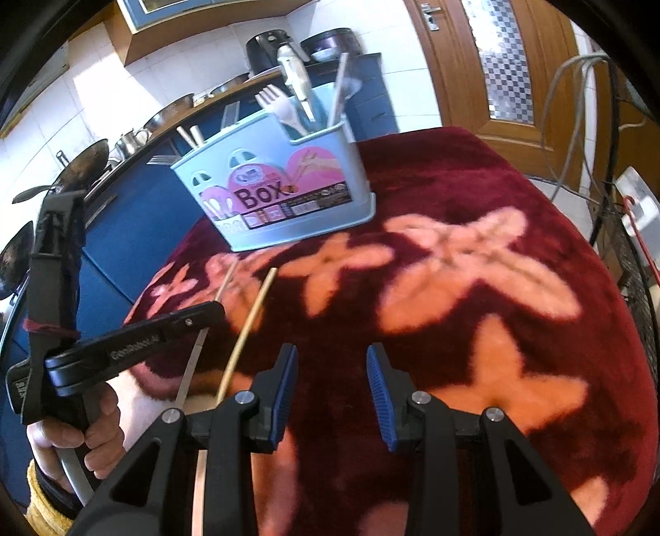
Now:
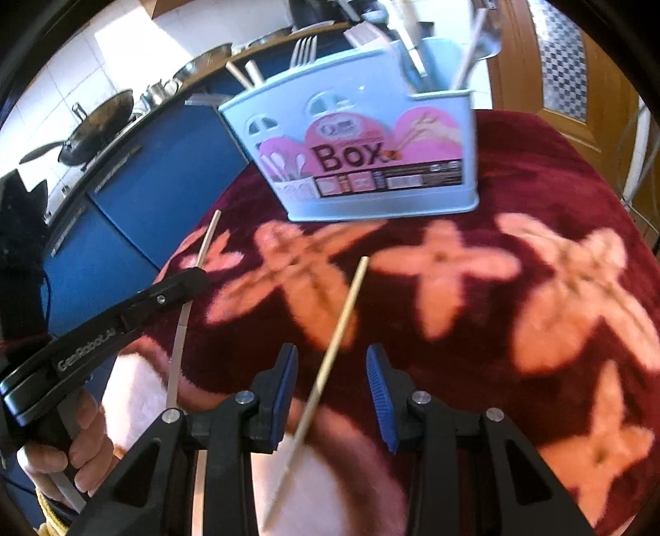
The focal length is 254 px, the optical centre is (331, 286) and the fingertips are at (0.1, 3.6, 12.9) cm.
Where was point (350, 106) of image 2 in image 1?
[254, 158]
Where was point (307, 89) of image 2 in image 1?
[225, 149]
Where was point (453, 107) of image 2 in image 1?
[327, 143]
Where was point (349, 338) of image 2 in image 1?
[258, 324]
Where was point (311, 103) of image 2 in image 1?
[229, 159]
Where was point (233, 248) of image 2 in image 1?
[190, 276]
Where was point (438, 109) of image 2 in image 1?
[315, 147]
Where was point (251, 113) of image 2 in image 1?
[193, 170]
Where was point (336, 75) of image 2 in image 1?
[242, 136]
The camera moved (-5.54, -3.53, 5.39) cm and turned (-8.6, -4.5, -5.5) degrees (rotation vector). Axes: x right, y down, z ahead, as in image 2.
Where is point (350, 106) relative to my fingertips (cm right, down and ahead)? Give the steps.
Match in image 1: (254, 158)
Lens distortion: too large to triangulate
Estimated depth ≈ 13.6 cm
Right of the camera ≈ 1.3 cm
Down from the camera ≈ -11.8 cm
Offset = (right, down, depth) − fingertips = (1.3, -11.8, 13.6) − (0.1, 3.6, 12.9) = (1.2, -15.4, 0.7) cm
If I closed now, would that point be between the fingertips? no
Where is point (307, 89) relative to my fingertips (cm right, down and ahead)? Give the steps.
Match in image 1: (225, 149)
Lens distortion: too large to triangulate
Estimated depth ≈ 13.0 cm
Right of the camera ≈ -1.5 cm
Down from the camera ≈ -13.0 cm
Offset = (right, down, depth) − fingertips = (-1.5, -13.0, 13.0) − (0.1, 3.6, 12.9) = (-1.6, -16.6, 0.1) cm
If I closed now, would that point be between the fingertips? no
